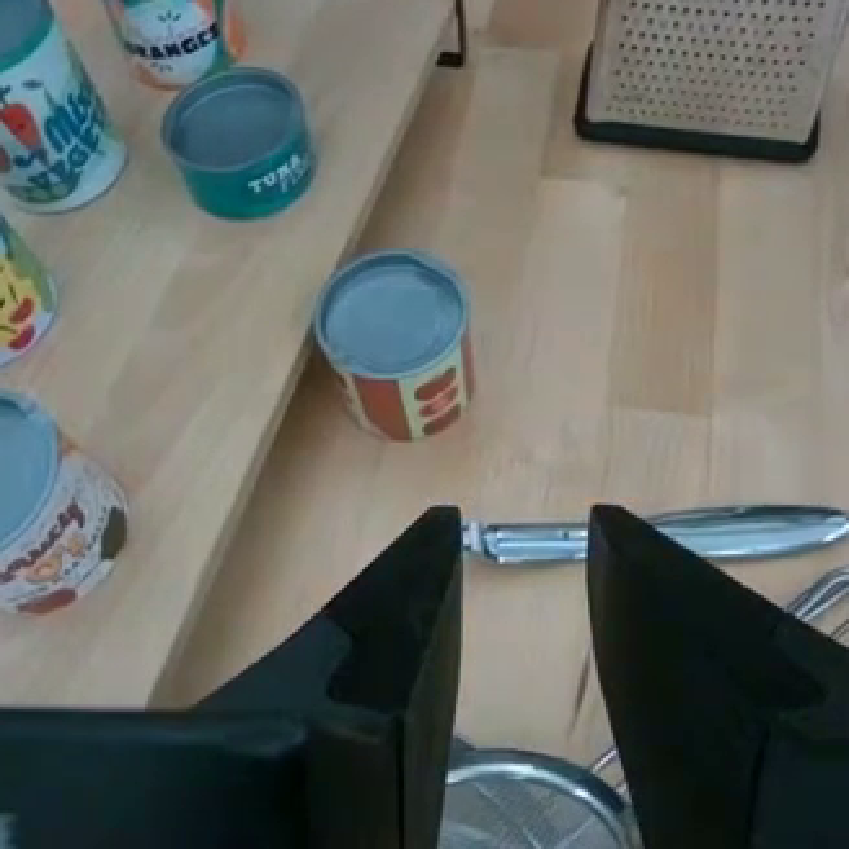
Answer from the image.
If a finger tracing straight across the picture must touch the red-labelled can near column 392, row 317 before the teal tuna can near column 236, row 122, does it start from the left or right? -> right
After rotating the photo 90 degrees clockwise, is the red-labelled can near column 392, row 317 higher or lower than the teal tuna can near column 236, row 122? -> lower
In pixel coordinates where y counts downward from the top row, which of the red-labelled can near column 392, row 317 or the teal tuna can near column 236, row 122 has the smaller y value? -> the teal tuna can
